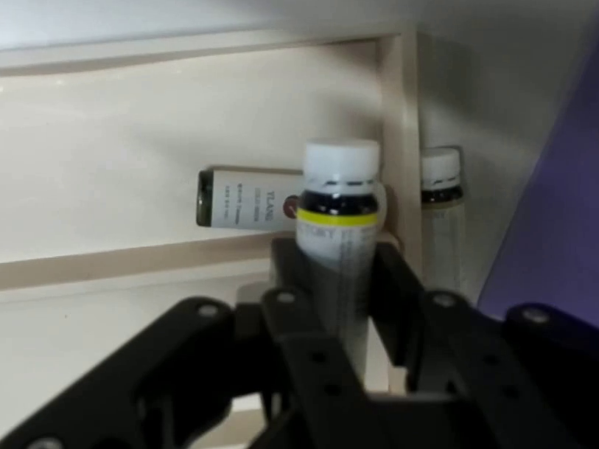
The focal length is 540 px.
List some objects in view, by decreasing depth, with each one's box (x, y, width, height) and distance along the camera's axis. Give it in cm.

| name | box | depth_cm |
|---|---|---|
| small dark glass bottle | [196, 167, 108, 65] | 21.6 |
| small dark glass bottle | [296, 139, 84, 239] | 15.6 |

